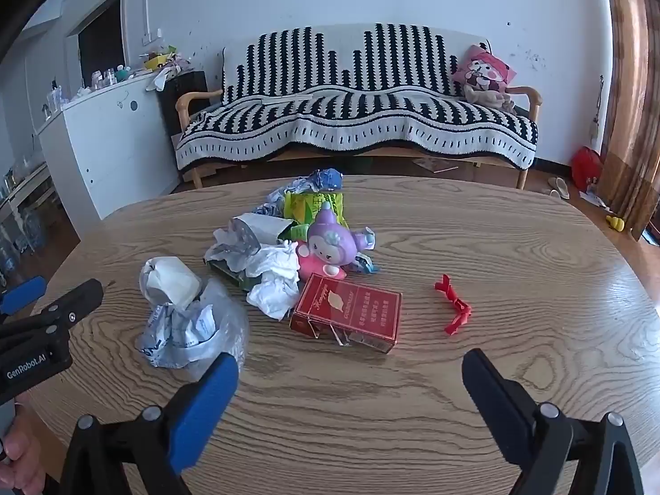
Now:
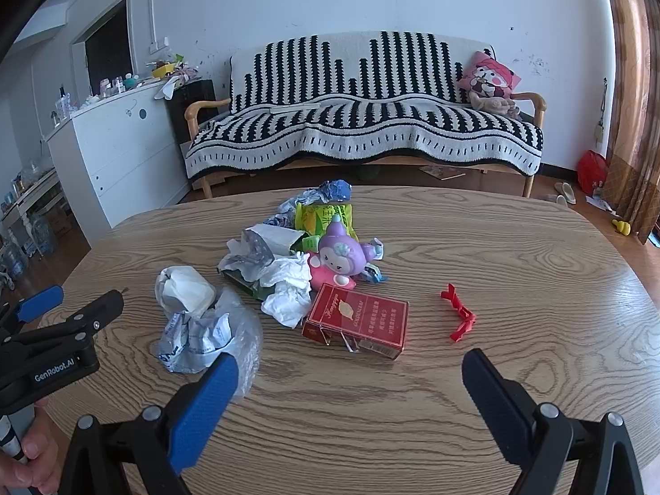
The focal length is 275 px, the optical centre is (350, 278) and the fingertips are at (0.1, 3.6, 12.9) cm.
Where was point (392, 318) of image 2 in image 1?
[384, 310]
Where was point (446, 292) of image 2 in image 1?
[440, 283]
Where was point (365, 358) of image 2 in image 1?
[357, 352]
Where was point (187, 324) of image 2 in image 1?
[170, 317]
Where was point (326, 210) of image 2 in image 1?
[316, 198]
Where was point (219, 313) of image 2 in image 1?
[204, 305]
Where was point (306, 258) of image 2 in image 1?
[294, 247]
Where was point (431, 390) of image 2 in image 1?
[426, 386]
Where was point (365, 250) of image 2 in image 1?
[356, 239]
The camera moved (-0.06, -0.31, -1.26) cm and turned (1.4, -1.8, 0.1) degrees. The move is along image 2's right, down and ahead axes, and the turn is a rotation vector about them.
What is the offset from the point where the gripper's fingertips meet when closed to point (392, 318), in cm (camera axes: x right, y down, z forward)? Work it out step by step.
Match in image 1: (384, 310)
Lens distortion: small
Without the rotation = (384, 310) rotated by (-1.4, 1.8, -0.1) degrees = (393, 317)
Disparity in x = 393 - 392 = 1 px, too small to triangulate
Depth ≈ 24.8 cm
Right of the camera = (x - centre x) × depth / focal length = (392 - 350) × 24.8 / 275 = 3.8 cm
Down from the camera = (y - centre y) × depth / focal length = (318 - 278) × 24.8 / 275 = 3.6 cm
From the fingertips = (right, down, depth) - fingertips = (3.8, 3.6, 24.8) - (0.1, 3.6, 12.9) = (3.7, 0.0, 11.9) cm
Would the fingertips close on that exact spot? no
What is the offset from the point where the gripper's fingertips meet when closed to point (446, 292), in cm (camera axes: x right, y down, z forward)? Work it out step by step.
Match in image 1: (440, 283)
Lens distortion: small
Without the rotation = (440, 283) rotated by (-1.4, 1.8, -0.1) degrees = (450, 290)
Disparity in x = 450 - 446 = 4 px, too small to triangulate
Depth ≈ 28.7 cm
Right of the camera ≈ 10.4 cm
Down from the camera ≈ 1.5 cm
From the fingertips = (right, down, depth) - fingertips = (10.4, 1.5, 28.7) - (0.1, 3.6, 12.9) = (10.3, -2.1, 15.8) cm
Would the fingertips close on that exact spot? no
